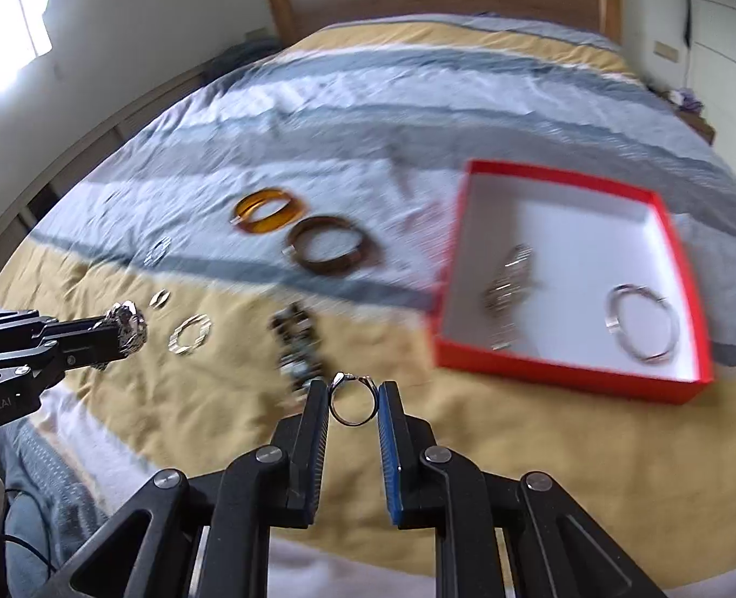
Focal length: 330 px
Under 3.4 inches from the camera, the surface at x=540, y=353?
no
I want the one farther from the camera, the surface at x=487, y=168 or the surface at x=628, y=336. Use a full sentence.
Of the two, the surface at x=487, y=168 and the surface at x=628, y=336, the farther is the surface at x=487, y=168.
When you look at this photo, can you tell me which of the two, the surface at x=266, y=93 or the surface at x=91, y=282, is positioned farther away from the camera that took it? Use a full sentence.
Of the pair the surface at x=266, y=93 and the surface at x=91, y=282, the one farther out is the surface at x=266, y=93.
Camera distance of the surface at x=561, y=70 in inches? Use a full sentence.
The camera depth at the surface at x=561, y=70 is 28.9 inches.
What's the distance between the surface at x=628, y=336 and the surface at x=540, y=353 in inches? Use a full sentence.
The surface at x=540, y=353 lies at a distance from the surface at x=628, y=336 of about 3.1 inches.
